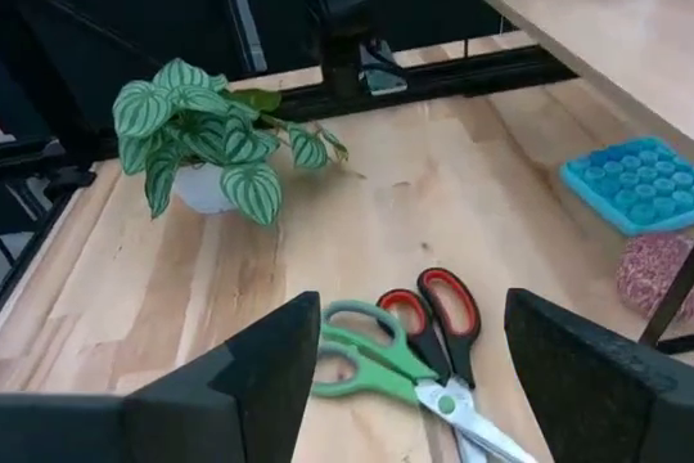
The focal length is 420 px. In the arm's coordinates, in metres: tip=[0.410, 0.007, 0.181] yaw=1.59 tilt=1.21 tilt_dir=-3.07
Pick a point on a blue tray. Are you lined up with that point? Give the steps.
Blue tray: pixel (639, 180)
Spot straight below the gripper: below the image
Gap right in the image ≈ 0.211 m
Gap up in the image ≈ 0.243 m
Image right, in the arm's axes = (cos(yaw), sin(yaw)) = (cos(1.59), sin(1.59)) = (-0.019, 1.000)
Image up, in the arm's axes = (-sin(yaw), cos(yaw)) = (-1.000, -0.019)
Move = gap right × image right + gap up × image up = 0.211 × (-0.019, 1.000) + 0.243 × (-1.000, -0.019) = (-0.247, 0.206) m
New position = tip + move = (0.410, 0.007) + (-0.247, 0.206) = (0.163, 0.213) m
Length of the move = √((-0.247)² + 0.206²) = 0.322 m
Lined up (within 0.02 m)? 0.322 ≥ 0.02, so no
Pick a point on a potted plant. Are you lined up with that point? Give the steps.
Potted plant: pixel (210, 135)
Spot straight below the gripper: below the image
Gap right in the image ≈ -0.167 m
Gap up in the image ≈ 0.267 m
Image right, in the arm's axes = (cos(yaw), sin(yaw)) = (cos(1.59), sin(1.59)) = (-0.019, 1.000)
Image up, in the arm's axes = (-sin(yaw), cos(yaw)) = (-1.000, -0.019)
Move = gap right × image right + gap up × image up = -0.167 × (-0.019, 1.000) + 0.267 × (-1.000, -0.019) = (-0.264, -0.172) m
New position = tip + move = (0.410, 0.007) + (-0.264, -0.172) = (0.146, -0.165) m
Length of the move = √((-0.264)² + (-0.172)²) = 0.315 m
Lined up (within 0.02 m)? 0.315 ≥ 0.02, so no
